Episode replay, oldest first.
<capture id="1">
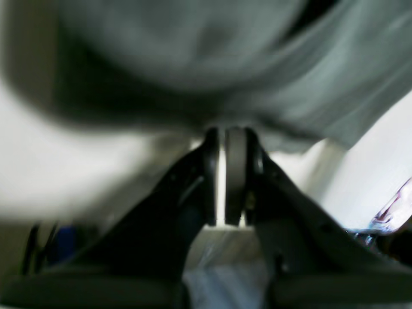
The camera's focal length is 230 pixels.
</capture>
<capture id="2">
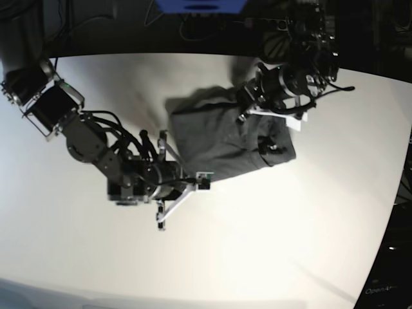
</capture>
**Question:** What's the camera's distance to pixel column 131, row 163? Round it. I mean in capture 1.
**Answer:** 12 cm

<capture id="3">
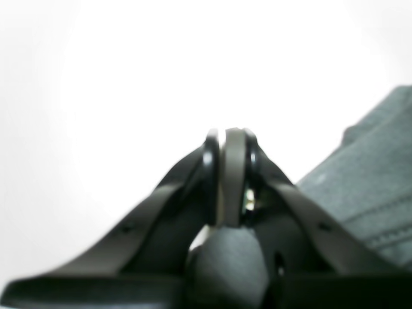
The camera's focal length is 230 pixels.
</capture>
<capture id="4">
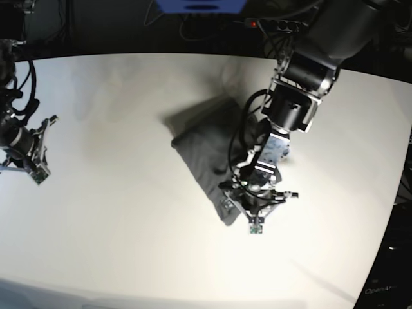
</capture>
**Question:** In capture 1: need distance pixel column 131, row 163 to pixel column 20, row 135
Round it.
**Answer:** 4 cm

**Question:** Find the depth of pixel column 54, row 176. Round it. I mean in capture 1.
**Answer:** 11 cm

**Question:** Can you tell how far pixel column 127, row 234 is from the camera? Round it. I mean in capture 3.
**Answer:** 6 cm

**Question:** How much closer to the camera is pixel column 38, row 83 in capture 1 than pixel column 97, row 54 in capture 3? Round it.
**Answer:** 5 cm

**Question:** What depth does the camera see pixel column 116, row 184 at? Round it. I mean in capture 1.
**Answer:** 12 cm

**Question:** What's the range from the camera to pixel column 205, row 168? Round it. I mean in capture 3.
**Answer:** 9 cm

